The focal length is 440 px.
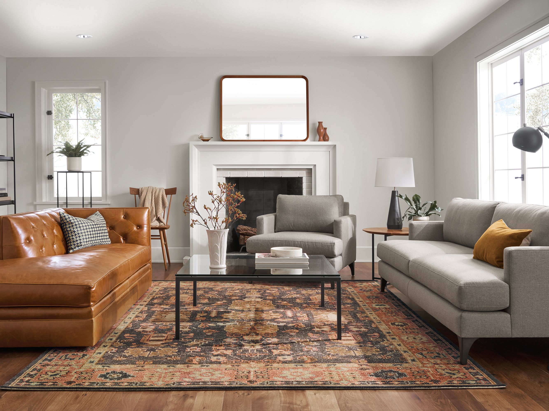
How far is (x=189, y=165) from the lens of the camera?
5.44 m

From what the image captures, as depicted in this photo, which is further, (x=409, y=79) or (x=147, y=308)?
(x=409, y=79)

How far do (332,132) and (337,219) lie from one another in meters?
1.65

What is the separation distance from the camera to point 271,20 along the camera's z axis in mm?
4258

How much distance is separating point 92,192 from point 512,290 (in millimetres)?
4941

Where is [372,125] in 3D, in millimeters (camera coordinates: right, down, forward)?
(1237, -1010, 5567)

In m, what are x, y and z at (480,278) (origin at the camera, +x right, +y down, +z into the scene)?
(1.05, 0.37, 2.25)

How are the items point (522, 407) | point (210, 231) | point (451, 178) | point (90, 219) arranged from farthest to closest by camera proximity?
point (451, 178) → point (90, 219) → point (210, 231) → point (522, 407)

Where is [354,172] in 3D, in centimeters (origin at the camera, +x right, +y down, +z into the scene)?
(101, -41, 557)

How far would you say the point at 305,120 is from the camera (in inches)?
217

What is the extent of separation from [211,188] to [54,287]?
326cm

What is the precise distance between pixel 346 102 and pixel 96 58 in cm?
316

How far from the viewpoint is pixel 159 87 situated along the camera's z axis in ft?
18.1

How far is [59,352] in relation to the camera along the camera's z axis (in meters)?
2.43

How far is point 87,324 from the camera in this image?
242cm

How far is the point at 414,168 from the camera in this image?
5573 millimetres

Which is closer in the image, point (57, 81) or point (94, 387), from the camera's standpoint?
point (94, 387)

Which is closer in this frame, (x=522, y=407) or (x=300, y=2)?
(x=522, y=407)

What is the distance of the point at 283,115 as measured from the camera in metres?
5.50

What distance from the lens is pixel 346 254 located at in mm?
4283

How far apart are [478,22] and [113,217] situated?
3.95m

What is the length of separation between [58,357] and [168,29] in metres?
3.37

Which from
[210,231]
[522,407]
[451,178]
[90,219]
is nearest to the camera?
[522,407]
